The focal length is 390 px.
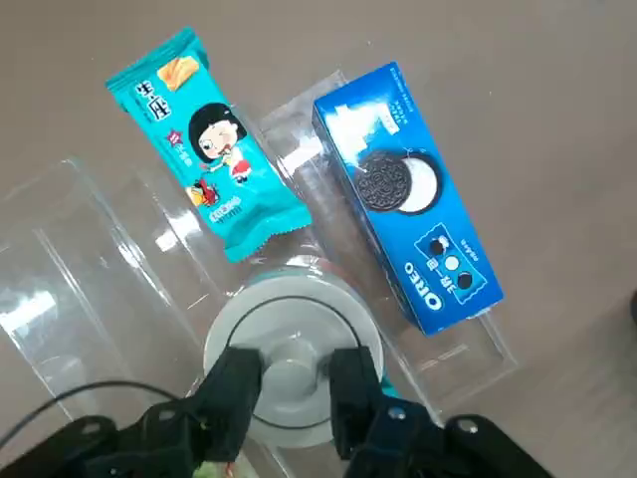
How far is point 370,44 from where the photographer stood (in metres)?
0.327

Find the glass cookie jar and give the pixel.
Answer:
(290, 270)

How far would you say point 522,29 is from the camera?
1.088ft

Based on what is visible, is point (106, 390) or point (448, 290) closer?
point (448, 290)

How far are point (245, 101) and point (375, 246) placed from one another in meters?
0.167

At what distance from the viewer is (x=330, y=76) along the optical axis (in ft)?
1.074

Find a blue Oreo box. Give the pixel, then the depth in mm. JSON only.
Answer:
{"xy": [406, 199], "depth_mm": 253}

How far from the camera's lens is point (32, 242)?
12.84 inches

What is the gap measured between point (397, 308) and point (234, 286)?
0.145 m

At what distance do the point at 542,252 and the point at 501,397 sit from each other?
14.0cm

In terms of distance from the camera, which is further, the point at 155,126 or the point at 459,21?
the point at 459,21

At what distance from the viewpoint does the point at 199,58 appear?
0.669ft

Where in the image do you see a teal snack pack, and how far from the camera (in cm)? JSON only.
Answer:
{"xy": [207, 159], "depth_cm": 20.5}

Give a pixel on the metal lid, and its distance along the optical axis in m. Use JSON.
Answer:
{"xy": [291, 339], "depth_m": 0.155}

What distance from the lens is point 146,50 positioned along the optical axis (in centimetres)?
31.9

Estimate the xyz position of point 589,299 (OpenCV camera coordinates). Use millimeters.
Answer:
(247, 52, 351)

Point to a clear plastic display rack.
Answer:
(89, 248)

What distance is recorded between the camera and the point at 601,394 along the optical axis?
359mm

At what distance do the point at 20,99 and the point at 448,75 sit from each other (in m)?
0.362

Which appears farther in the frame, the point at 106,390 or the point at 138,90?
the point at 106,390

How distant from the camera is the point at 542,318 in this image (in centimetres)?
35.1

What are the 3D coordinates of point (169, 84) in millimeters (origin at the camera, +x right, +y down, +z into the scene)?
(-81, -85, 203)
